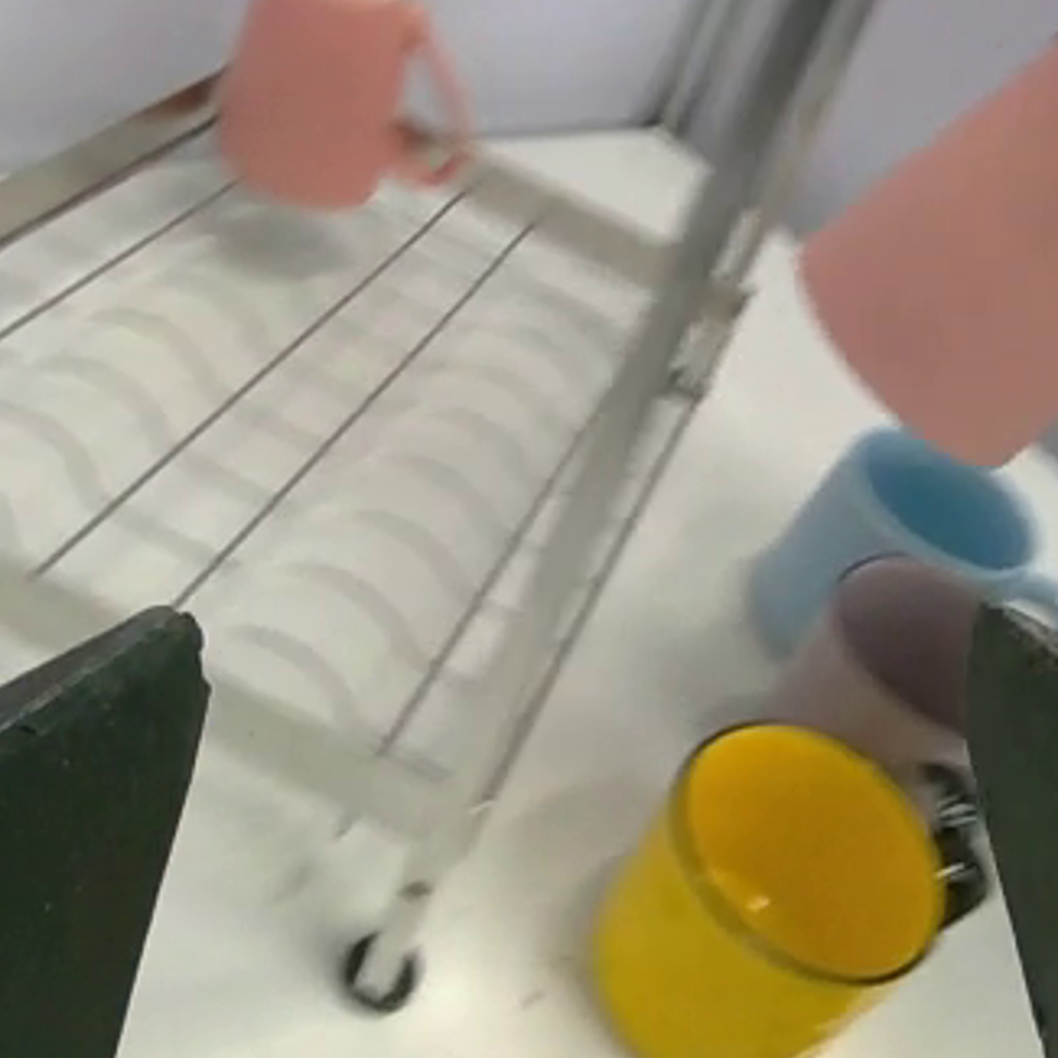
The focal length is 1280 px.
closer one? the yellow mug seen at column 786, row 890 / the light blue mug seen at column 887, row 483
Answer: yellow mug
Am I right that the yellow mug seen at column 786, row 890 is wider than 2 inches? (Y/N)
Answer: Y
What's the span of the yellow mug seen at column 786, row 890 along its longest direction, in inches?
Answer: 4.6
